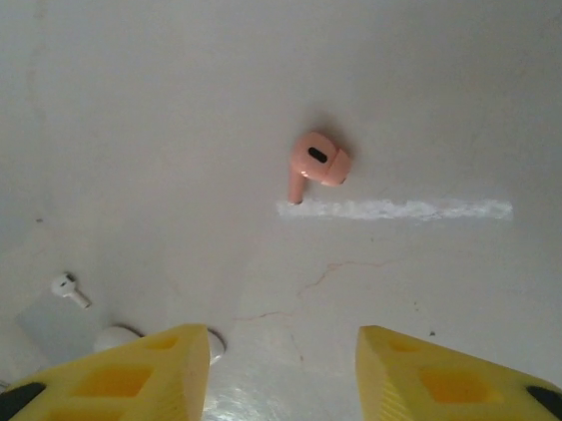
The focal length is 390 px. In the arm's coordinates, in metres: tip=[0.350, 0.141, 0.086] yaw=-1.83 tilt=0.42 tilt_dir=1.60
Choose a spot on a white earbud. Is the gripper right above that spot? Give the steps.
White earbud: pixel (63, 286)
Where the gripper would land: (356, 197)
Error right in the picture ≈ -0.194 m
Error up in the picture ≈ -0.122 m
Picture right, in the arm's axes = (cos(yaw), sin(yaw)) = (cos(-1.83), sin(-1.83)) = (-0.256, -0.967)
Picture up, in the arm's axes = (-sin(yaw), cos(yaw)) = (0.967, -0.256)
Move = error right × picture right + error up × picture up = -0.194 × (-0.256, -0.967) + (-0.122) × (0.967, -0.256) = (-0.068, 0.219) m
Goal = tip + move = (0.350, 0.141) + (-0.068, 0.219) = (0.282, 0.360) m
Distance to move = √((-0.068)² + 0.219²) = 0.229 m
Lined up (within 0.02 m)? 0.229 ≥ 0.02, so no
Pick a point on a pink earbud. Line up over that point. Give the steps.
Pink earbud: pixel (317, 160)
Where the gripper would land: (356, 197)
Error right in the picture ≈ -0.011 m
Error up in the picture ≈ 0.020 m
Picture right, in the arm's axes = (cos(yaw), sin(yaw)) = (cos(-1.83), sin(-1.83)) = (-0.256, -0.967)
Picture up, in the arm's axes = (-sin(yaw), cos(yaw)) = (0.967, -0.256)
Move = error right × picture right + error up × picture up = -0.011 × (-0.256, -0.967) + 0.020 × (0.967, -0.256) = (0.022, 0.006) m
Goal = tip + move = (0.350, 0.141) + (0.022, 0.006) = (0.372, 0.147) m
Distance to move = √(0.022² + 0.006²) = 0.023 m
Lined up before moving (within 0.02 m)? 0.023 ≥ 0.02, so no
